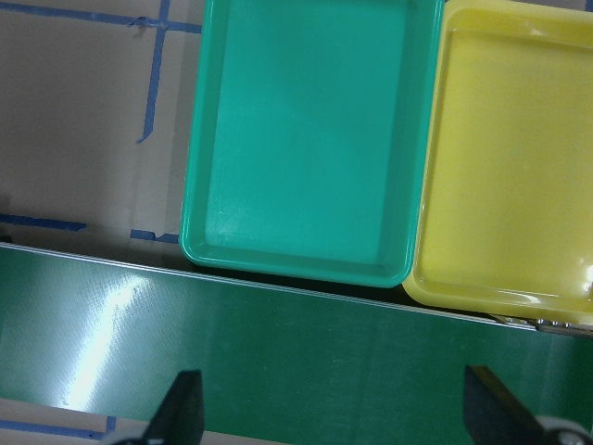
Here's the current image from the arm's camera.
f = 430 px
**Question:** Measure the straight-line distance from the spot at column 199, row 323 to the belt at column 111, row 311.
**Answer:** 87 millimeters

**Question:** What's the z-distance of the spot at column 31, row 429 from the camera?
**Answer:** 496 millimeters

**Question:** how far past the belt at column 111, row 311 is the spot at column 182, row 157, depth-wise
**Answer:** 65 millimeters

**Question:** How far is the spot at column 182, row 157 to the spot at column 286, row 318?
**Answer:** 216 millimeters

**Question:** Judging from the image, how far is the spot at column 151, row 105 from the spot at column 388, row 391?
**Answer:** 396 millimeters

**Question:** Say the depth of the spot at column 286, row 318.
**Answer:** 421 millimeters

